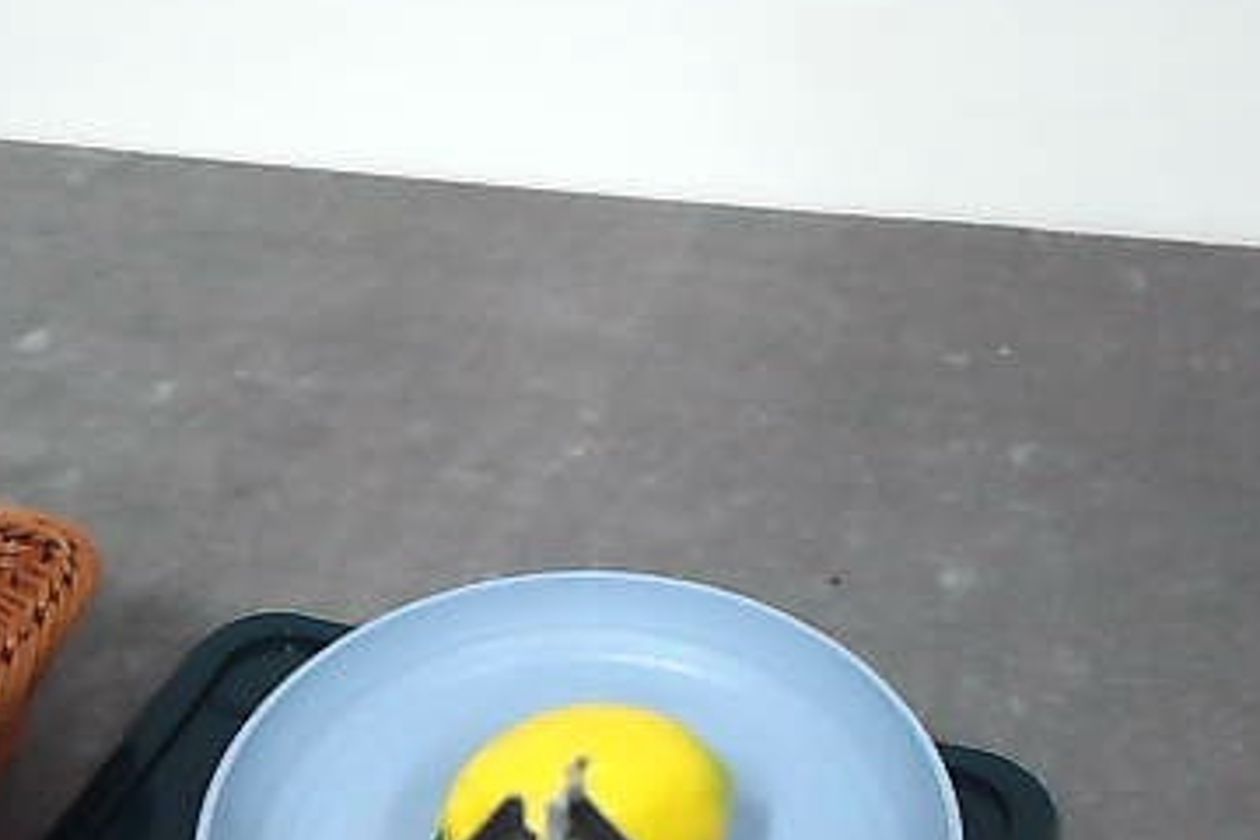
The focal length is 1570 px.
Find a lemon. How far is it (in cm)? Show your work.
Location: (659, 782)
Opposite edges: (462, 767), (728, 809)
Span in pixels = sqrt((728 - 462)^2 + (809 - 767)^2) = 269 px
Actual span: about 6.8 cm
Distance = focal length * actual span / span in pixels = 1570 * 6.8 / 269 = 39.7 cm
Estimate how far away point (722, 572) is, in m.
0.548
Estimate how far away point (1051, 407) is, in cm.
62.2
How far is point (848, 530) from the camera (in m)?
0.564
